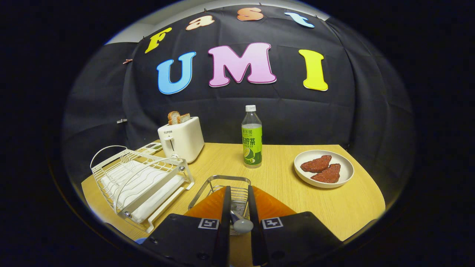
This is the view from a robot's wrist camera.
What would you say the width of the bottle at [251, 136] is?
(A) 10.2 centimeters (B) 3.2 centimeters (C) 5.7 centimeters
C
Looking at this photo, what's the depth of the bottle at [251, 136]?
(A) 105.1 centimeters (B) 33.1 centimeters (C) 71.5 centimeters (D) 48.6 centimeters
B
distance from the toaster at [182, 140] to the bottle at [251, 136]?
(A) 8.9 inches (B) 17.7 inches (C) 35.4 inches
A
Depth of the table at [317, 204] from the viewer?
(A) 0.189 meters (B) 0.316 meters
A
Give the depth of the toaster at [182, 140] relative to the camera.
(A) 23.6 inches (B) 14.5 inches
B
